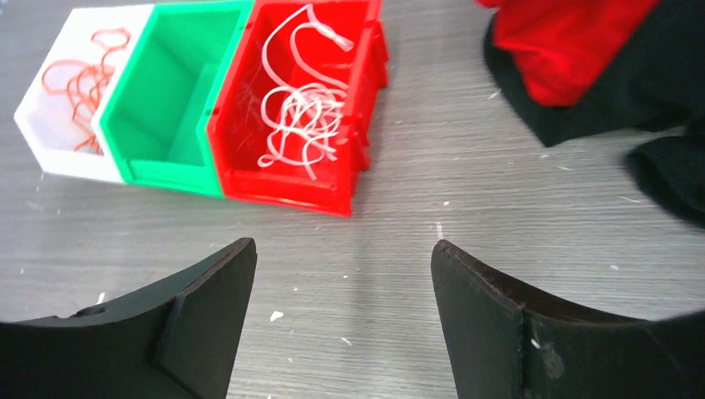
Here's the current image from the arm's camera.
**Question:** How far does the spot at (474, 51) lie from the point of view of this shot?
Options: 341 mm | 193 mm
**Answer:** 341 mm

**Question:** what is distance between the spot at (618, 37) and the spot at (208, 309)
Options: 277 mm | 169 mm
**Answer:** 277 mm

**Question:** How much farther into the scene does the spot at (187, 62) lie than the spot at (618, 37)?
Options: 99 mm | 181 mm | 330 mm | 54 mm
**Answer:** 181 mm

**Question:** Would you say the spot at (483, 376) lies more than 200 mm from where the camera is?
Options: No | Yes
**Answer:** No

